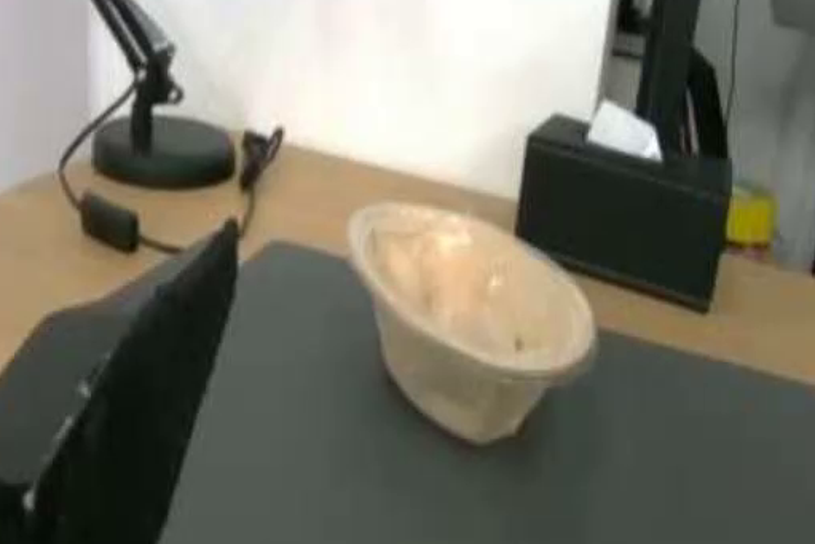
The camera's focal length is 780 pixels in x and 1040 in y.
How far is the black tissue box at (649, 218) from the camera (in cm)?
72.4
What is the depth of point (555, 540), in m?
0.434
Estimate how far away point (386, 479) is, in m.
0.452
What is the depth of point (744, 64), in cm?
316.7
